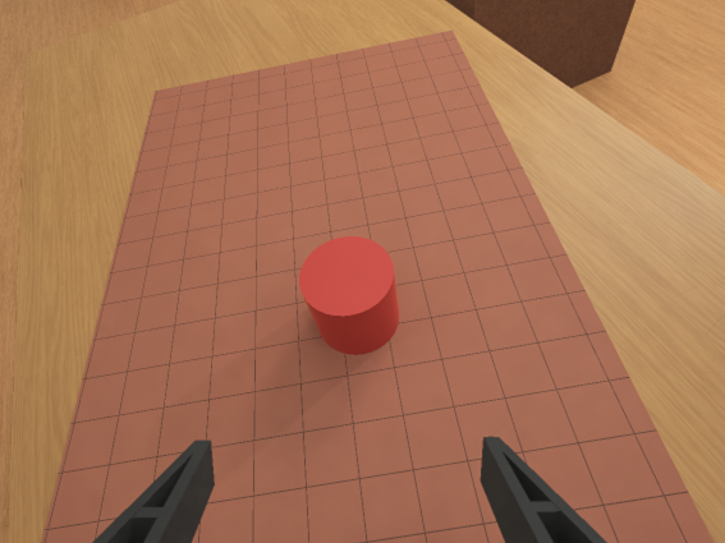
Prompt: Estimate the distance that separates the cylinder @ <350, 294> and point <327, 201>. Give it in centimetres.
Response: Close to 14.7 cm.

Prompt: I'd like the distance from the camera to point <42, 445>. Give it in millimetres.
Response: Around 299 mm.

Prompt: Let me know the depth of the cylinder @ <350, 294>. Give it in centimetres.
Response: Depth: 26.8 cm.

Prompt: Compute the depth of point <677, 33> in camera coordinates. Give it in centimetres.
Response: Depth: 161.0 cm.

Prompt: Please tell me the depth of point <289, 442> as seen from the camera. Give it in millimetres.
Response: The depth is 279 mm.

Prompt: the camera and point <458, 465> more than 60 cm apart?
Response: No

